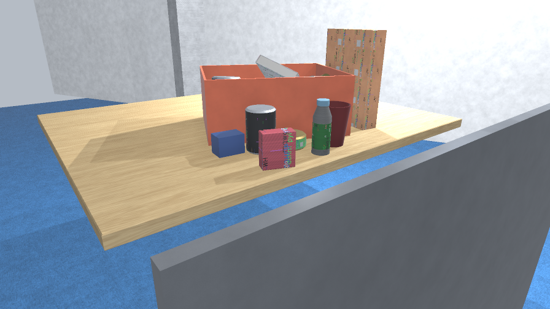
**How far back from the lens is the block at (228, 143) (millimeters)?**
It's 832 mm away.

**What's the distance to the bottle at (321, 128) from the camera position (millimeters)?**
I'd say 826 mm.

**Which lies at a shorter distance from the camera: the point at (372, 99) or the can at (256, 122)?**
The can at (256, 122), by the look of it.

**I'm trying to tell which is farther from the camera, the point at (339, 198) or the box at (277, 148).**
That's the box at (277, 148).

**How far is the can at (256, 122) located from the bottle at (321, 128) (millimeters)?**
Estimated: 154 mm.

